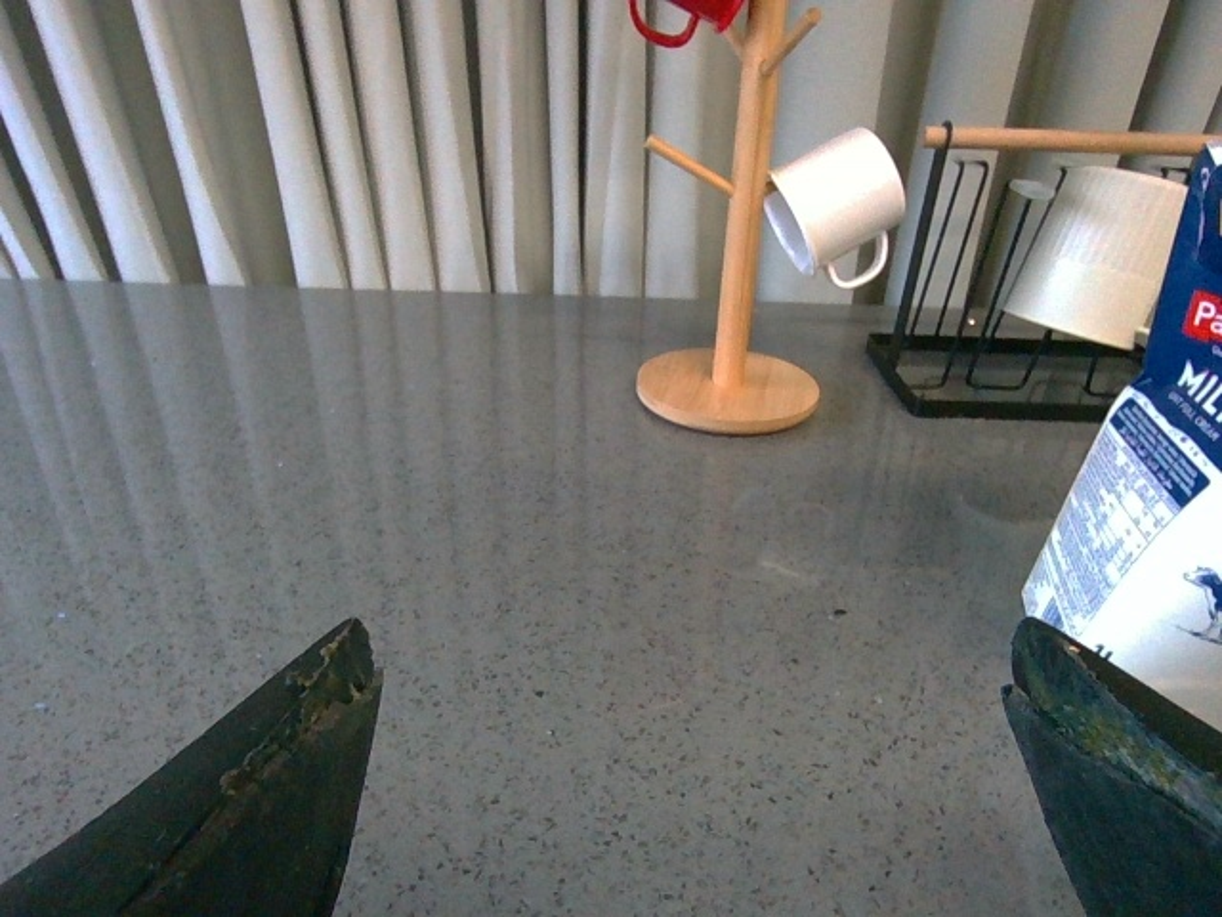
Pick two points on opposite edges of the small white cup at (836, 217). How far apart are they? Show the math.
True size ≈ 8.5 cm
Endpoints: (781, 245), (903, 184)
Size in the image = √((903 − 781)² + (245 − 184)²) = 136 px
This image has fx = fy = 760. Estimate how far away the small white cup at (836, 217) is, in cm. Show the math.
Depth = focal length × true size / size in the image = 760 × 8.5 / 136 = 47.5 cm
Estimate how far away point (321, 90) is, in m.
0.646
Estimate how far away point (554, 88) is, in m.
0.649
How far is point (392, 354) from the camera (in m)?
0.599
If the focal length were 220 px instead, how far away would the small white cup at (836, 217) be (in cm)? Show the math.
Depth = focal length × true size / size in the image = 220 × 8.5 / 136 = 13.8 cm
